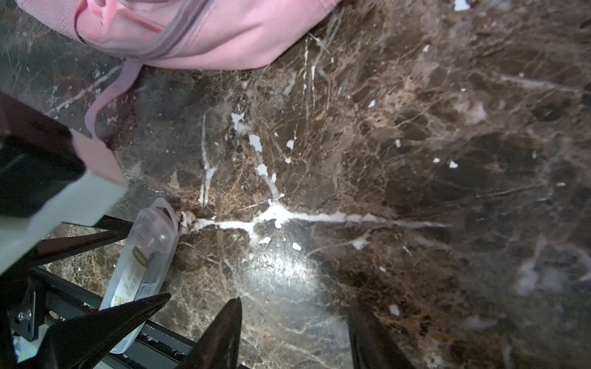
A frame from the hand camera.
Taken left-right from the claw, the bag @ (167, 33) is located 7.1 centimeters to the left.
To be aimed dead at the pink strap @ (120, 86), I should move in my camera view up.
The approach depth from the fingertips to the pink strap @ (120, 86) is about 16.5 centimeters.
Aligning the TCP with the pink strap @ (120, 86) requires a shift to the left.
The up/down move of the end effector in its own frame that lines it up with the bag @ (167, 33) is 11.0 centimeters up.
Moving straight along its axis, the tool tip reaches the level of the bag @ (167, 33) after 8.5 centimeters.
